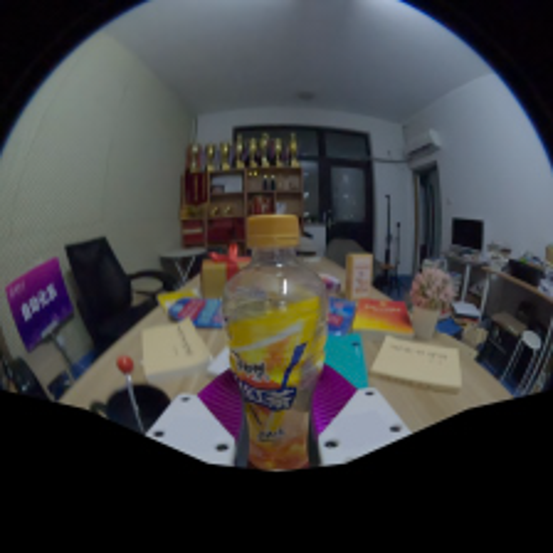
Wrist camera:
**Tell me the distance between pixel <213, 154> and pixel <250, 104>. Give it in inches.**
41.6in

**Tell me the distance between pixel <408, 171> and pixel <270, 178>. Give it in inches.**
97.5in

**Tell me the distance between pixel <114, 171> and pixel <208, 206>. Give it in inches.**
65.4in

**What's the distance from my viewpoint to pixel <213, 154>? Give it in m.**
2.808m

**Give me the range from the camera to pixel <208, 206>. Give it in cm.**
292.9cm

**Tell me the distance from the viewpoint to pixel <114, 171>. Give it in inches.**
52.6in

